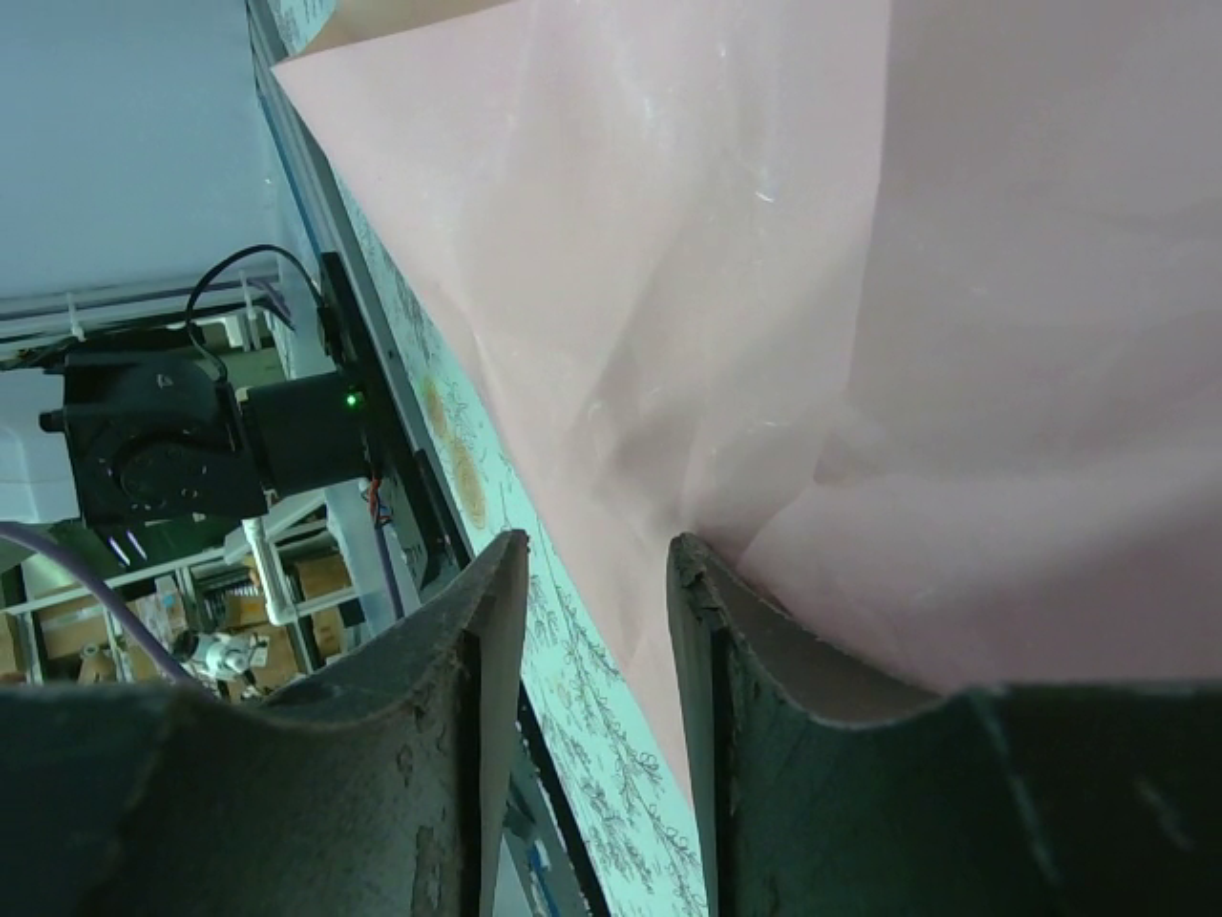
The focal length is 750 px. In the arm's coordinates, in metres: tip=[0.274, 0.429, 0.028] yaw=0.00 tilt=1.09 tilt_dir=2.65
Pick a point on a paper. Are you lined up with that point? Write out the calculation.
Paper: pixel (816, 285)
Going straight down, the gripper lands at: (687, 519)
Error right in the picture ~ 0.031 m
Error up in the picture ~ 0.056 m
Picture right, in the arm's axes = (cos(yaw), sin(yaw)) = (cos(0.00), sin(0.00)) = (1.000, 0.000)
Picture up, in the arm's axes = (-sin(yaw), cos(yaw)) = (0.000, 1.000)
Move = error right * picture right + error up * picture up = 0.031 * (1.000, 0.000) + 0.056 * (0.000, 1.000) = (0.031, 0.056) m
New position = tip + move = (0.274, 0.429) + (0.031, 0.056) = (0.305, 0.485) m
Distance to move = sqrt(0.031**2 + 0.056**2) = 0.064 m
Lined up (within 0.02 m)? 0.064 >= 0.02, so no
